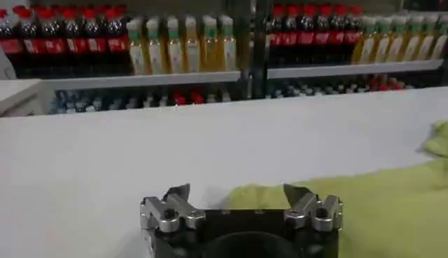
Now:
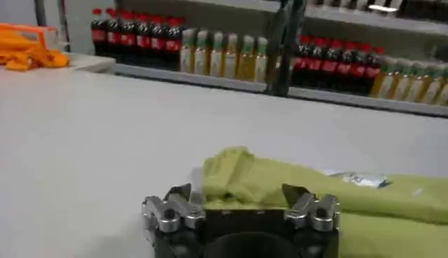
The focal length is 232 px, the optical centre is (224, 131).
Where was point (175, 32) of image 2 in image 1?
[117, 26]
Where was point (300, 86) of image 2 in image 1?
[279, 66]
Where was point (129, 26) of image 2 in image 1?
[52, 28]
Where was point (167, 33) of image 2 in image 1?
[107, 29]
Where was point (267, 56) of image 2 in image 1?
[235, 37]
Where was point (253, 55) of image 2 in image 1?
[219, 38]
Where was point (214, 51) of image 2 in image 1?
[171, 42]
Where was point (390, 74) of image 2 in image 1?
[370, 36]
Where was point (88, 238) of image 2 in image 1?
out of view
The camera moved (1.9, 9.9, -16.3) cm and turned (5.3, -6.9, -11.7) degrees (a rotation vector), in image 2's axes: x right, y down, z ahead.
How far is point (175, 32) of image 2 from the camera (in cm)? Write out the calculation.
Same point in image 1: (117, 26)
Lens distortion: small
Without the rotation = (117, 26) rotated by (-5.3, 6.9, 11.7) degrees = (172, 39)
Shift in y = 39 - 32 = 7 px, too small to triangulate
Depth ~ 107.2 cm
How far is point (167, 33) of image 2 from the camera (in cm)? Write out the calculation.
Same point in image 1: (107, 29)
Lens distortion: small
Without the rotation = (107, 29) rotated by (-5.3, 6.9, 11.7) degrees = (162, 41)
Shift in y = 41 - 33 = 8 px, too small to triangulate
Depth ~ 107.2 cm
